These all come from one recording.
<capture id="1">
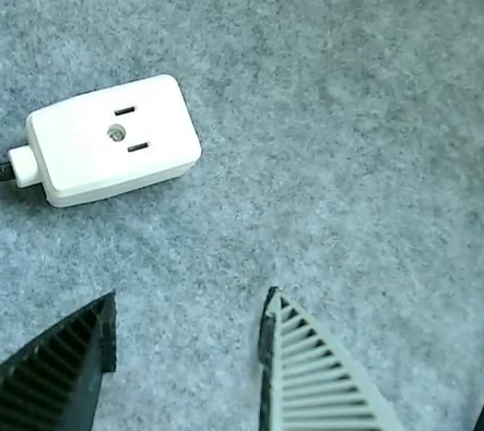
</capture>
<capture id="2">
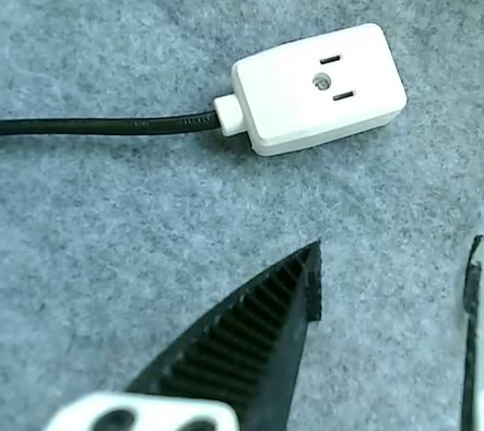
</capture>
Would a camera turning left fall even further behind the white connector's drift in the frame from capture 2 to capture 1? no
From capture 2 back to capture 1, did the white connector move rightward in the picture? no
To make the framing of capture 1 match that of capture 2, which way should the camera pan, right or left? left
